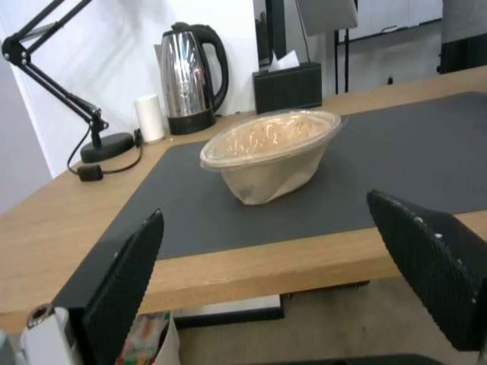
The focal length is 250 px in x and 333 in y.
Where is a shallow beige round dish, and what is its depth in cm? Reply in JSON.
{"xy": [269, 155], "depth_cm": 28.0}
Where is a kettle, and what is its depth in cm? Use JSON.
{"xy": [192, 103], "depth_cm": 71.2}
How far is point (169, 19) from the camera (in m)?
0.773
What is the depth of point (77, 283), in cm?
7.8
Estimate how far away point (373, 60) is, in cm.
272.3
